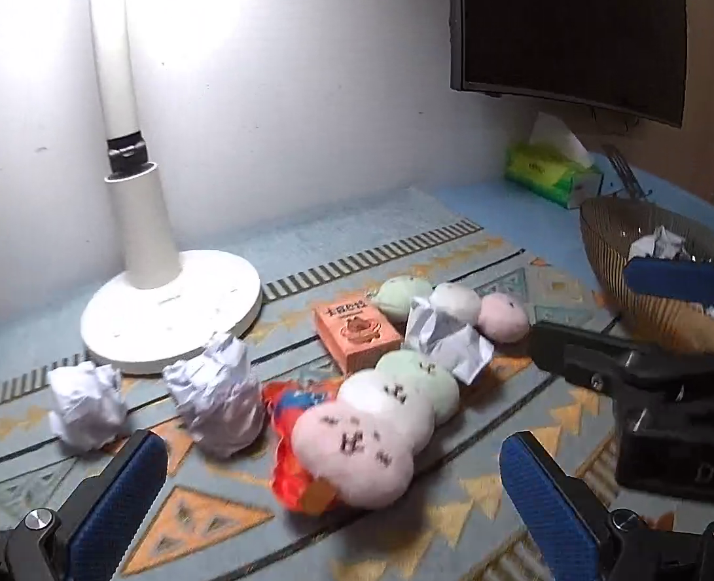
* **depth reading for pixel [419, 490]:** 0.18 meters
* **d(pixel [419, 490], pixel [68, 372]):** 0.20 meters
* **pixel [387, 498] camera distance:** 0.14 meters
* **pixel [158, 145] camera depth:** 0.32 meters
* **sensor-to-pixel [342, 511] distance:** 0.17 meters
